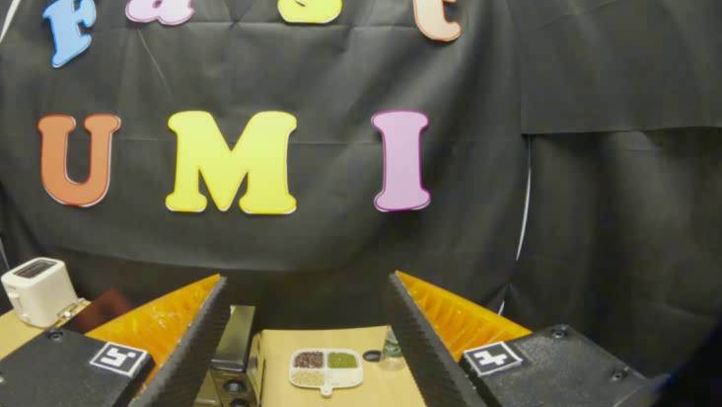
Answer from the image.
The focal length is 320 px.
**Question:** depth from camera for the spot at pixel [360, 99]
[A] 1.466 meters
[B] 0.796 meters
**Answer:** B

**Question:** Please estimate how far the spot at pixel [360, 99] lies from the spot at pixel [379, 56].
[A] 0.152 meters
[B] 0.087 meters
**Answer:** A

**Question:** Kindly provide the distance between the spot at pixel [340, 134] and the spot at pixel [103, 192].
[A] 0.679 meters
[B] 1.284 meters
**Answer:** A

**Question:** What's the distance to the spot at pixel [103, 192] from the camera position?
[A] 0.644 meters
[B] 0.384 meters
**Answer:** A

**Question:** Depth reading at the spot at pixel [443, 118]?
[A] 1.492 meters
[B] 2.658 meters
[C] 0.838 meters
**Answer:** C

